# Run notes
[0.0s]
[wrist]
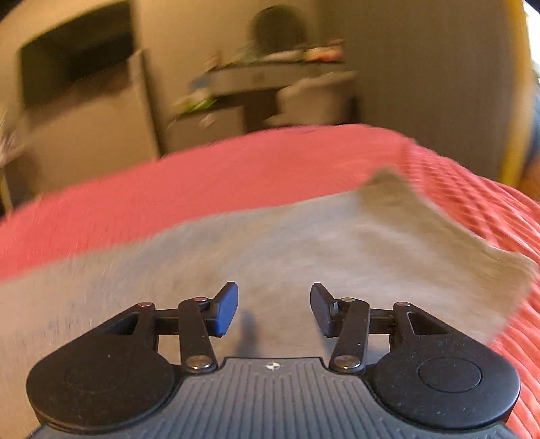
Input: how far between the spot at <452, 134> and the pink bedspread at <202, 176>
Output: 1.23 m
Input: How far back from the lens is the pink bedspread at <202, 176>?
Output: 0.44 m
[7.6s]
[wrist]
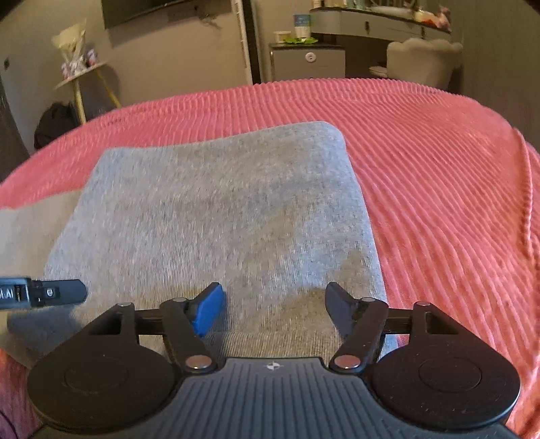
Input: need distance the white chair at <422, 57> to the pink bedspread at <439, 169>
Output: 1.22 m
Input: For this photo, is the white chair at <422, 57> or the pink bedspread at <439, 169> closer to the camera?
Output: the pink bedspread
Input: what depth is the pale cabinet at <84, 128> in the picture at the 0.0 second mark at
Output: 1.34 m
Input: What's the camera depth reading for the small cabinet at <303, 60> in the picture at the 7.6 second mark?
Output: 1.19 m
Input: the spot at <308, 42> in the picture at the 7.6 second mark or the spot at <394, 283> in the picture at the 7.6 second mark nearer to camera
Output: the spot at <394, 283> in the picture at the 7.6 second mark
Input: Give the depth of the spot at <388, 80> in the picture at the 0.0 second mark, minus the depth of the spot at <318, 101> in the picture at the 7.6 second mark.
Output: 0.80 m
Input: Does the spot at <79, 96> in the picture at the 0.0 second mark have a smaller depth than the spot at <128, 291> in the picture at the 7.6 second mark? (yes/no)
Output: no
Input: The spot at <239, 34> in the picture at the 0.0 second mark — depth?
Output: 1.43 m
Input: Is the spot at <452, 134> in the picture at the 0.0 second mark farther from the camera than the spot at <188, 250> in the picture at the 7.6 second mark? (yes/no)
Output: yes
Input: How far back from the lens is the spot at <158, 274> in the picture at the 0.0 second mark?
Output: 0.24 m
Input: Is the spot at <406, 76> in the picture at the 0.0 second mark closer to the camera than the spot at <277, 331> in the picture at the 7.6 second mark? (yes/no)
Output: no
